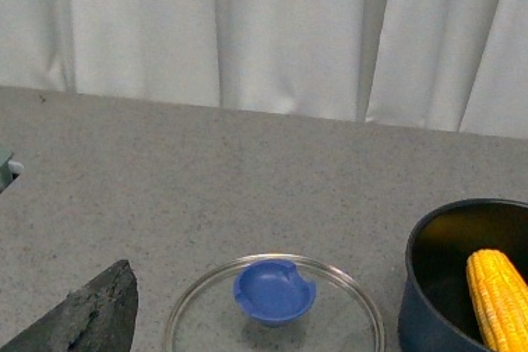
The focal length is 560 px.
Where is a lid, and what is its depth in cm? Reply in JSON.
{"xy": [275, 338], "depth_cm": 42.8}
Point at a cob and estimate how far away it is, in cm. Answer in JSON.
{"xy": [514, 327], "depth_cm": 37.8}
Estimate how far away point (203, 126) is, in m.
0.701
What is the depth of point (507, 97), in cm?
69.7
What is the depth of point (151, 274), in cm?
48.1
